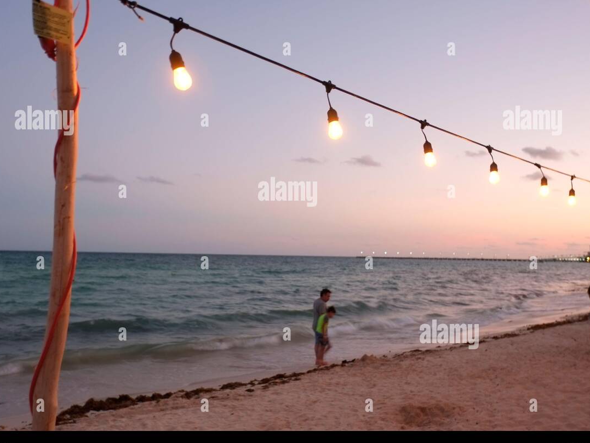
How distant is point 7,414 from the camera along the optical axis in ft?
26.0

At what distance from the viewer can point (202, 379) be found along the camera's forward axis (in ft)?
35.3

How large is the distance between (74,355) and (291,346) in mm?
6545

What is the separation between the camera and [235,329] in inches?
750

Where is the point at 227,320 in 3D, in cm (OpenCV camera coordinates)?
(-311, 457, 2111)

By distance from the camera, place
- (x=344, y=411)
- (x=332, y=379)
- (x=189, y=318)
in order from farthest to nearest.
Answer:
(x=189, y=318) > (x=332, y=379) > (x=344, y=411)

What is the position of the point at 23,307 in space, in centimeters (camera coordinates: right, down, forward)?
(-1387, 441, 2319)

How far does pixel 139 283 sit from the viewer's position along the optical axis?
129 ft

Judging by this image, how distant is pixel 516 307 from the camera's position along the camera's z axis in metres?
28.1

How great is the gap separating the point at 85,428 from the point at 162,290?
2853 cm

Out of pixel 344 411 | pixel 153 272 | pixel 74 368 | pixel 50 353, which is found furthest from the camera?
pixel 153 272

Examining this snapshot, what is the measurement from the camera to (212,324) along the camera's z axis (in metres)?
19.9

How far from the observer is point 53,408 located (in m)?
2.69

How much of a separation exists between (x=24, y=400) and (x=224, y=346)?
6553 millimetres

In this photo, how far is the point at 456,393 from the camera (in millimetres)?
7650

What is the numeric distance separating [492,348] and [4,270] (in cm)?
5013

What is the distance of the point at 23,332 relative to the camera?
1667cm

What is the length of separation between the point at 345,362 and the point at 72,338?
9888 mm

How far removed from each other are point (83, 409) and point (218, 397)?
226 cm

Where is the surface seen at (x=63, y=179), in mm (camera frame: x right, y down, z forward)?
(-1381, -249, 2710)

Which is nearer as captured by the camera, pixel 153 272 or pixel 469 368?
pixel 469 368
